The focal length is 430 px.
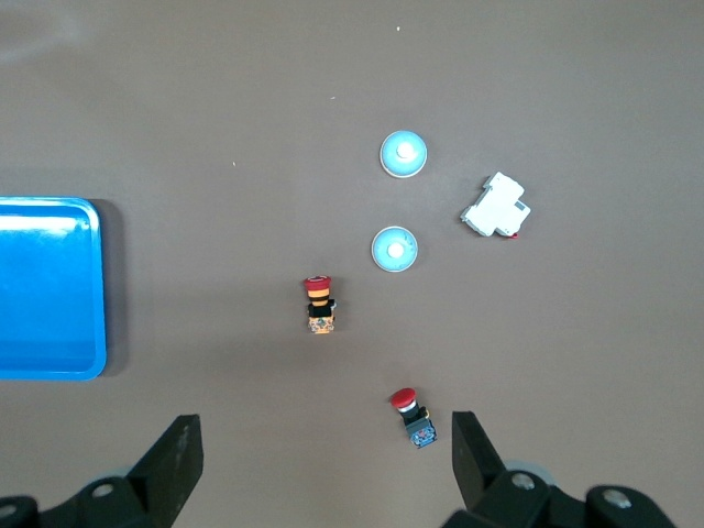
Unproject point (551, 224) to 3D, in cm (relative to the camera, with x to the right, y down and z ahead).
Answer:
(27.5, -5.7, 59.2)

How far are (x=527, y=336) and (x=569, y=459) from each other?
19.7 centimetres

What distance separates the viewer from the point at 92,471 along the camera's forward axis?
65.6 centimetres

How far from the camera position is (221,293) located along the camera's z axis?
2.039 feet

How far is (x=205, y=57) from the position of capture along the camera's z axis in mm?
592

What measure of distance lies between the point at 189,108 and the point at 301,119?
0.161 metres

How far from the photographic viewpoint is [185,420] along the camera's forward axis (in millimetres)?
142

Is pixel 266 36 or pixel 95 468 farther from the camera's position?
pixel 95 468

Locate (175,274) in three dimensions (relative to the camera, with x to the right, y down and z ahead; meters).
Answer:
(-0.262, 0.013, 0.622)

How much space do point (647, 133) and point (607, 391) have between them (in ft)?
1.197

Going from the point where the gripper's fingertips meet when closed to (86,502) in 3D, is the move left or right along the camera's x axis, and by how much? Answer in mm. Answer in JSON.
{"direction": "left", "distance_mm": 52}

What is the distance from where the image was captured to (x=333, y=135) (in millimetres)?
595

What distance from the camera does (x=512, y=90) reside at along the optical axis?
57.9 cm

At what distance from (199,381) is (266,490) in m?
0.197

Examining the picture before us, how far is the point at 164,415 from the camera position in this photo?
2.107ft

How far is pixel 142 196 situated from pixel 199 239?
0.104 metres

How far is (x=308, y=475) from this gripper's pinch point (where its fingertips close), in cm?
54.6

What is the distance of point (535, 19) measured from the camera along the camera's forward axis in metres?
0.569

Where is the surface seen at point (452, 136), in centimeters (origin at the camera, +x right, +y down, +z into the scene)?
(13.6, -17.8, 58.8)

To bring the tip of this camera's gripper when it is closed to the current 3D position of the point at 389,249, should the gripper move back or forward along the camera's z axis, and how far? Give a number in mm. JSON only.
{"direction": "forward", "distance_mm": 413}

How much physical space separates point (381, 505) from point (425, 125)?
22.15 inches

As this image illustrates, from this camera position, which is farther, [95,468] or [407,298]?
[95,468]

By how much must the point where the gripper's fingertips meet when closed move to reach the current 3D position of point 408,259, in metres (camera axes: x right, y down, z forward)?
(0.084, -0.069, 0.414)

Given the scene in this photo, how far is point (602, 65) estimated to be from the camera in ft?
1.870
